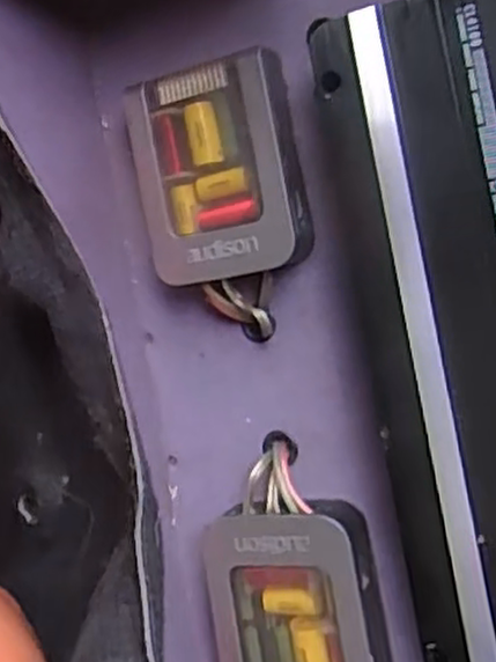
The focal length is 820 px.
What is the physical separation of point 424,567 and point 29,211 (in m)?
0.285

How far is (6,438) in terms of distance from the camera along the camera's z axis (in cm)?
38.1

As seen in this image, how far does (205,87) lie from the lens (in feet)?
1.508

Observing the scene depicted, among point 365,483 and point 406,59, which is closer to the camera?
point 406,59

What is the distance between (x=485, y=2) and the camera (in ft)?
1.256

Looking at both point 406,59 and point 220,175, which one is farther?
point 220,175

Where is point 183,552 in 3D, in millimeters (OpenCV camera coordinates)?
(-43, 139, 544)

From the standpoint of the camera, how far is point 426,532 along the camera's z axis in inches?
17.66

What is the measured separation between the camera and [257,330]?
0.497 metres

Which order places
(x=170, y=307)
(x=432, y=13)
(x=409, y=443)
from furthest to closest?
(x=170, y=307) → (x=409, y=443) → (x=432, y=13)

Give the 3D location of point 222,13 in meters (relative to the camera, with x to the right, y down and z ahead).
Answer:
(-0.016, -0.196, 0.487)

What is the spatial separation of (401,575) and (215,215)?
0.751 feet

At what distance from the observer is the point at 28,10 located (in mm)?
454

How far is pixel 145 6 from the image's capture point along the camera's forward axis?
1.652 feet

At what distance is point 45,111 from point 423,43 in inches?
8.86

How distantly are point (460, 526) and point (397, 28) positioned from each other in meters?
0.250

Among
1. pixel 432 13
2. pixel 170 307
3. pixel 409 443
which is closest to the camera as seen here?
pixel 432 13

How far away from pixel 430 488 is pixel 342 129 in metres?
0.193

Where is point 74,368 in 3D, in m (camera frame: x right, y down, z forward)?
(-0.060, 0.012, 0.283)

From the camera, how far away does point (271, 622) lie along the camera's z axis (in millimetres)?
506

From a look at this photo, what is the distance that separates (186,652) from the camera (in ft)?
1.764

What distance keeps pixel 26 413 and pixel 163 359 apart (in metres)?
0.161

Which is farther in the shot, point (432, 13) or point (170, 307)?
point (170, 307)
